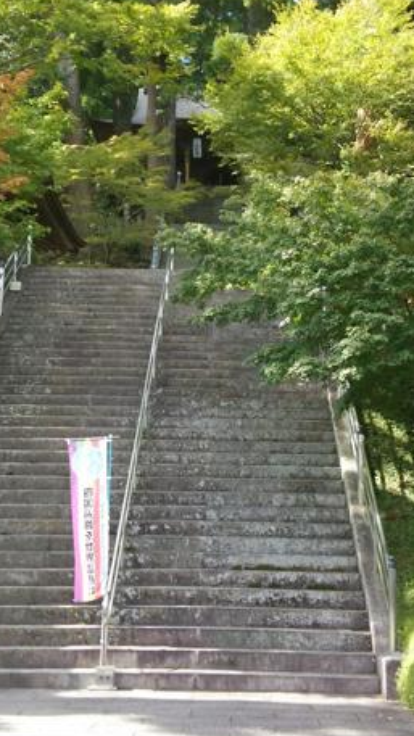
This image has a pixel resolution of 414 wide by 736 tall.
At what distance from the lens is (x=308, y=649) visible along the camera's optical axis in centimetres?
899

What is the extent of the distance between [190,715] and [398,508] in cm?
488

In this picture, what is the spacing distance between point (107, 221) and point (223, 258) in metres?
11.2

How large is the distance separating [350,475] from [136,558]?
9.65 feet

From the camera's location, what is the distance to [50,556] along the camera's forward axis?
1011 centimetres

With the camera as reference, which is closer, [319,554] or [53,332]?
[319,554]

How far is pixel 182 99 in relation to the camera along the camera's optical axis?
2842 centimetres

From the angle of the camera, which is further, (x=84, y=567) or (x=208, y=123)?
(x=208, y=123)

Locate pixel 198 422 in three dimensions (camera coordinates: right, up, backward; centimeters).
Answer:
(-11, -76, -1264)

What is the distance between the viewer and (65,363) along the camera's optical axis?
14.0 meters

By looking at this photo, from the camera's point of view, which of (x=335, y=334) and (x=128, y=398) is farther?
(x=128, y=398)

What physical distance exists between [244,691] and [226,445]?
4.19 metres

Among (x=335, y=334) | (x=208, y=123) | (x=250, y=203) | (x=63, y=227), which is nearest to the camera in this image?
(x=335, y=334)

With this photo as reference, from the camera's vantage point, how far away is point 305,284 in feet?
32.8

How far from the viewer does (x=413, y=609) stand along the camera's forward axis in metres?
9.38

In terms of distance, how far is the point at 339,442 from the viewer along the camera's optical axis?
12003 millimetres

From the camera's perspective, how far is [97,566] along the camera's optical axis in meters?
8.55

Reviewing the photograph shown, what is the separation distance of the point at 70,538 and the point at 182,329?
564 centimetres

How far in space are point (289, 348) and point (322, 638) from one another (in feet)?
10.4

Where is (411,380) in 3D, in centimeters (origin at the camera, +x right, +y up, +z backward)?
(253, -15, -1101)

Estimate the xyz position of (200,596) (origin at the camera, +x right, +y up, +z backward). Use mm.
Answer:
(-65, -2376, -9584)

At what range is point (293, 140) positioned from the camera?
15232mm

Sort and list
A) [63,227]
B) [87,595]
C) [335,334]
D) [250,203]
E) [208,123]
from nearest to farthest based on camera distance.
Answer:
1. [87,595]
2. [335,334]
3. [250,203]
4. [208,123]
5. [63,227]
